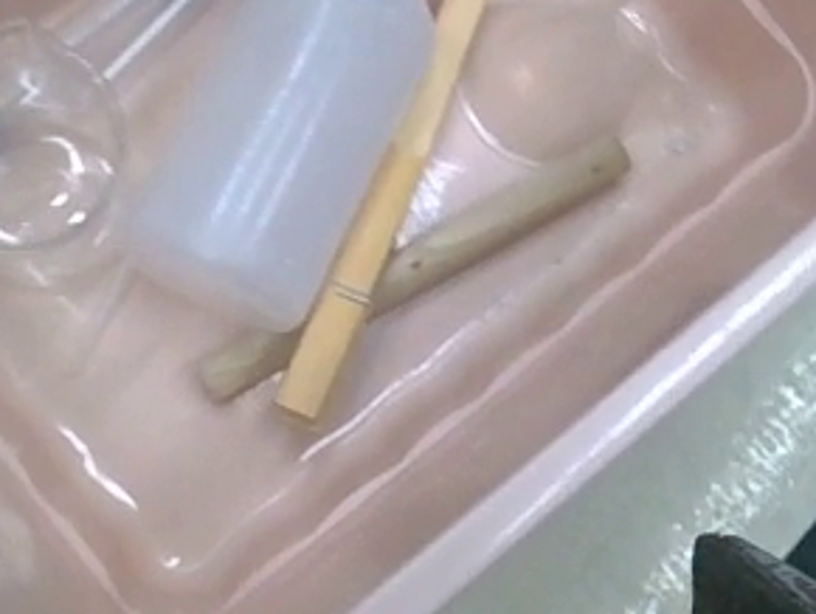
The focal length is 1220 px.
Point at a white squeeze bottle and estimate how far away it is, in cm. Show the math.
Location: (249, 195)
Endpoints: (226, 35), (398, 118)
Span in pixels = √((398 - 226)² + (118 - 35)²) = 191 px
Actual span ≈ 5.4 cm
Distance = focal length × actual span / span in pixels = 1220 × 5.4 / 191 = 34.5 cm
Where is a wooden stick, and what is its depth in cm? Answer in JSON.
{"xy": [339, 314], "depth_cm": 35.1}
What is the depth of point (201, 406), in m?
0.37
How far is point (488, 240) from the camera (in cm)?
38.1
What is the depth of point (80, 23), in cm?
37.8
